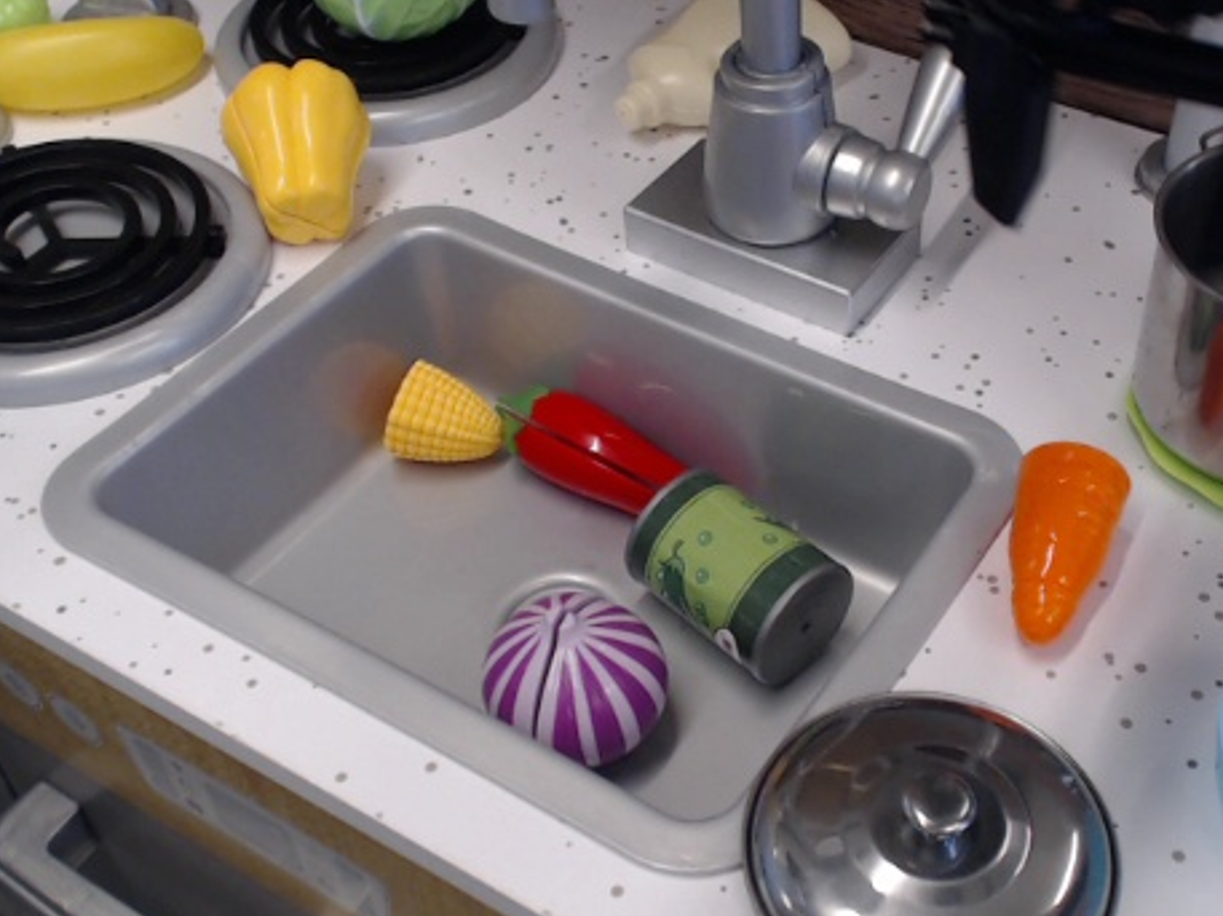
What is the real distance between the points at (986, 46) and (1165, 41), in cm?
3.9
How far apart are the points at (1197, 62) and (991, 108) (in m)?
0.05
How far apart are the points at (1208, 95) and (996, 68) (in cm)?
4.6
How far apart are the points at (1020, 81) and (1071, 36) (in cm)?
1.5
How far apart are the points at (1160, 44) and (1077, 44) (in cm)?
1.8
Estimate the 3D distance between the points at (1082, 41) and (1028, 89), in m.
0.02
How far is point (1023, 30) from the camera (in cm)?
35.9
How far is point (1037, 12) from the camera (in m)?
0.36
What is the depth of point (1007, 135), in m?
0.37
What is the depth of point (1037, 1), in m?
0.37
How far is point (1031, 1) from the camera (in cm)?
36.6
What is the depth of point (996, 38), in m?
0.35
